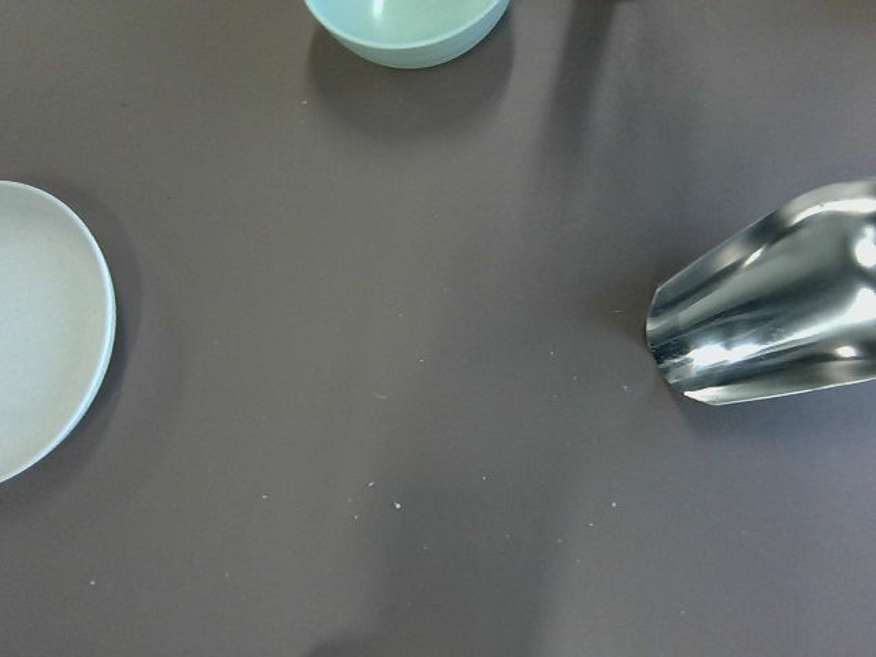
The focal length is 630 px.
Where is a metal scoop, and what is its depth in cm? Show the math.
Pixel: (764, 318)
Opposite edges: (755, 224), (783, 394)
Apparent size = √((783 - 755)² + (394 - 224)²) = 172 px
Real size ≈ 8.8 cm
Depth = focal length × real size / apparent size = 630 × 8.8 / 172 = 32.2 cm
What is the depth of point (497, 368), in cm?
36.1
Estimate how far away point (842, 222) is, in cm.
31.1
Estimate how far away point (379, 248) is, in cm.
38.6
